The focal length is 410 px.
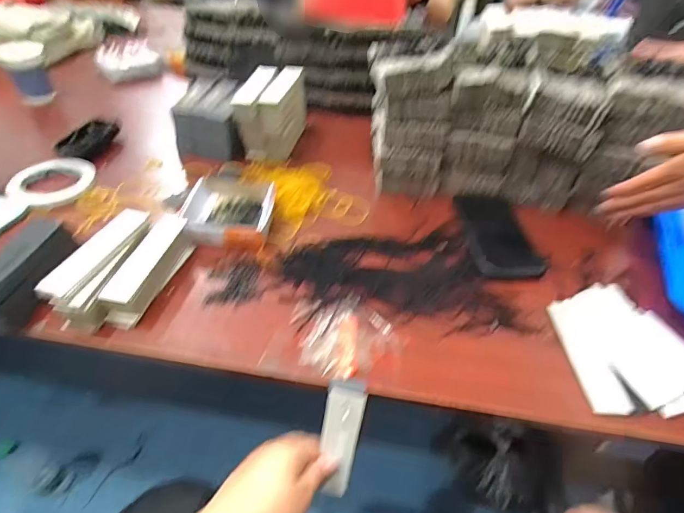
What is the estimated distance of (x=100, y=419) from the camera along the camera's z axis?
113.3 centimetres

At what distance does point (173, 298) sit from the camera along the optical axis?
0.451 m

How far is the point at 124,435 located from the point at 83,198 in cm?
74.8

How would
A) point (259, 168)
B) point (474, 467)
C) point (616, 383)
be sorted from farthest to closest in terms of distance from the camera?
point (474, 467)
point (259, 168)
point (616, 383)

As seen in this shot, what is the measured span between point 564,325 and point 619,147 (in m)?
0.266

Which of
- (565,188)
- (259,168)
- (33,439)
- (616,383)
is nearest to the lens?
(616,383)

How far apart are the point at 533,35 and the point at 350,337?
63.5 cm

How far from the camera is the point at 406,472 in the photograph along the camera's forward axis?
1029 mm

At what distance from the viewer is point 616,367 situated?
1.314 feet

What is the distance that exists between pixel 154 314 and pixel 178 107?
37.2cm

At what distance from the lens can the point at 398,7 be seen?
88.9 cm

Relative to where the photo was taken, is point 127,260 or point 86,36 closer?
point 127,260

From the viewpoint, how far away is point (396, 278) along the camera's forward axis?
48.9cm

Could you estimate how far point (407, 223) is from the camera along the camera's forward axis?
0.575 m

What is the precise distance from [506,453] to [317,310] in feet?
2.451

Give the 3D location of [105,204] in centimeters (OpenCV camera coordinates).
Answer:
(-33.4, -7.3, 57.4)

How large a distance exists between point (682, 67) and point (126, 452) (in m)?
1.342

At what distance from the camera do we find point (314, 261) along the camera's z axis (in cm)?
49.9

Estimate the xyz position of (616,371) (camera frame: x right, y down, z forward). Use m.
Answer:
(0.269, 0.112, 0.398)

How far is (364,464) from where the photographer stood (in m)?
1.019

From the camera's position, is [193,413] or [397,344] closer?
[397,344]

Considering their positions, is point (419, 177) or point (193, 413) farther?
point (193, 413)

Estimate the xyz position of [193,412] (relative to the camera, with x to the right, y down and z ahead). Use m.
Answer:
(-0.386, 0.405, 1.059)
